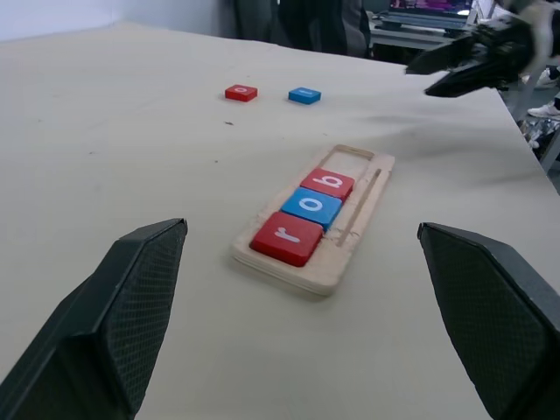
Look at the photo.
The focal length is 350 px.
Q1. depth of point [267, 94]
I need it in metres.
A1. Depth: 0.455 metres.

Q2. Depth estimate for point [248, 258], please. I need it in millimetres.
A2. It's roughly 192 millimetres from the lens.

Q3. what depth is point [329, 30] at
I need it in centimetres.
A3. Around 95.6 centimetres.

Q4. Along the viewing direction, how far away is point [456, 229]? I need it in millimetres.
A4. It's 93 millimetres away.

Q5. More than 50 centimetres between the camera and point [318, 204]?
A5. No.

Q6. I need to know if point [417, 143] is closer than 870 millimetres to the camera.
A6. Yes.

